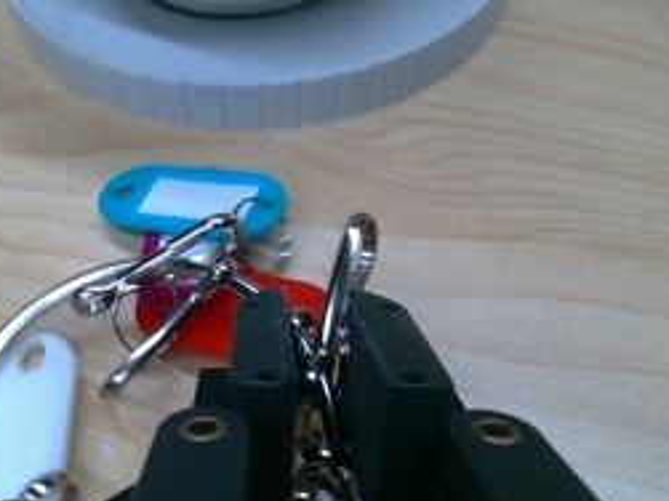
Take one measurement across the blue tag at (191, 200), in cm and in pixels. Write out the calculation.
Physical size ≈ 4.5 cm
Endpoints: (99, 195), (283, 206)
Size in the image = √((283 - 99)² + (206 - 195)²) = 184 px
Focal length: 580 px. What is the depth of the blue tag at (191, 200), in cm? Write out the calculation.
Distance = focal length × physical size / size in the image = 580 × 4.5 / 184 = 14.2 cm
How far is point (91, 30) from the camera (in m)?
0.162
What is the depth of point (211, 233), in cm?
11.7
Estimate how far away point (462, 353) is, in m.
0.127
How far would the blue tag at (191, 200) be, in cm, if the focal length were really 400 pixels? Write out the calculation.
Distance = focal length × physical size / size in the image = 400 × 4.5 / 184 = 9.8 cm
